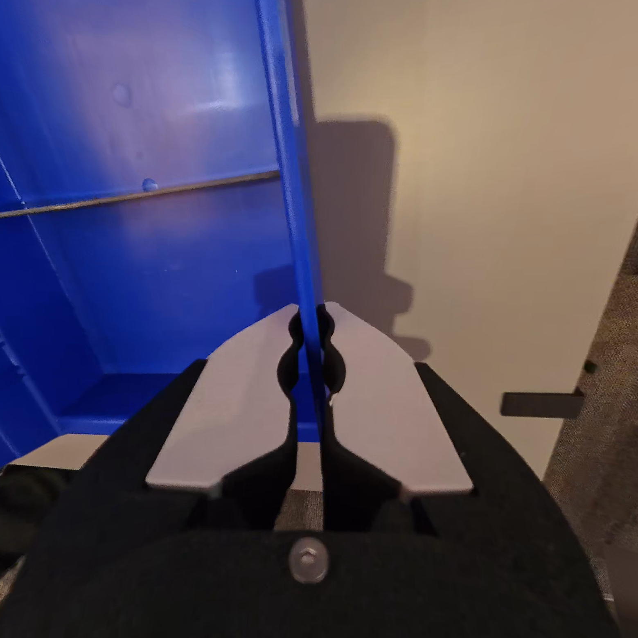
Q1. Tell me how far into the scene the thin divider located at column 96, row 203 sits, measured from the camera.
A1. 17.9 centimetres or so.

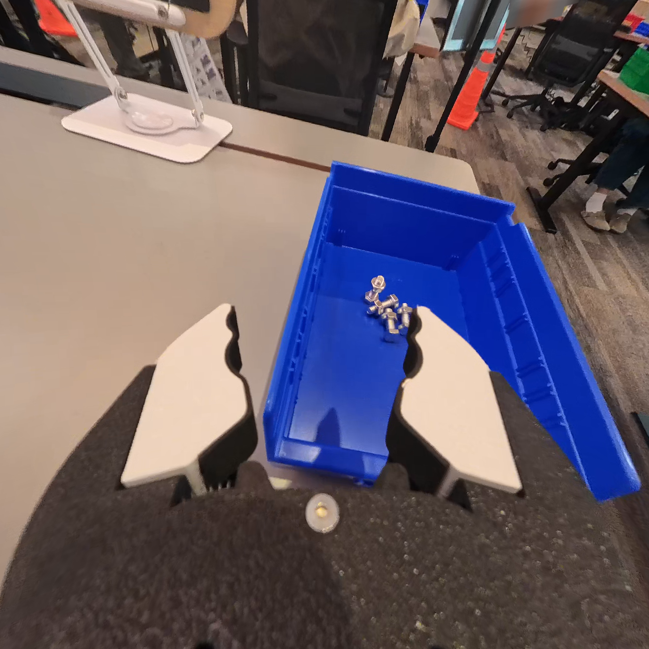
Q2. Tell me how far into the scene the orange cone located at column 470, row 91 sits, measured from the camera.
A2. 252.2 centimetres or so.

